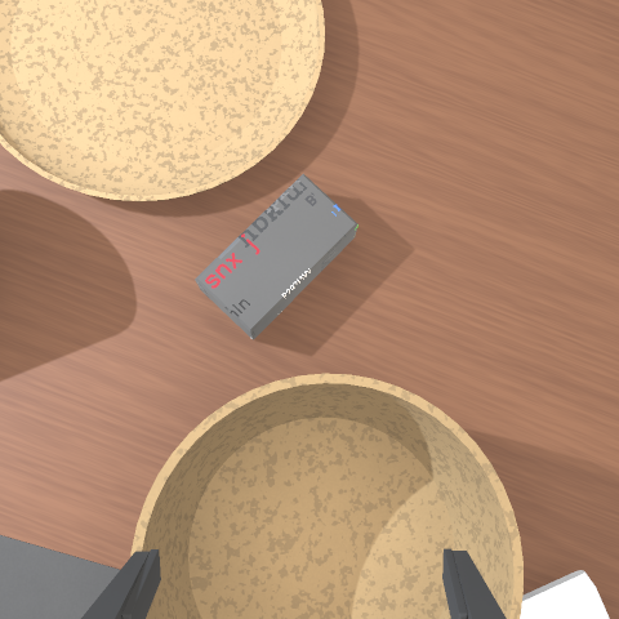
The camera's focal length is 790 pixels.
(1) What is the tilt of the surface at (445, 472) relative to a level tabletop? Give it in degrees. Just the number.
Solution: 76
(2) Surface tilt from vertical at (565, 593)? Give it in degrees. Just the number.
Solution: 87
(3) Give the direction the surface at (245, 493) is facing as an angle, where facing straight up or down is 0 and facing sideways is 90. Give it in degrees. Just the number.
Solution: 0
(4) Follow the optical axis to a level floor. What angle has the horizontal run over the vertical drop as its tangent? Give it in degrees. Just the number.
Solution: 11
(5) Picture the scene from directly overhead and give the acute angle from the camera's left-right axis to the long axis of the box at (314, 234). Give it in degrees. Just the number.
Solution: 46
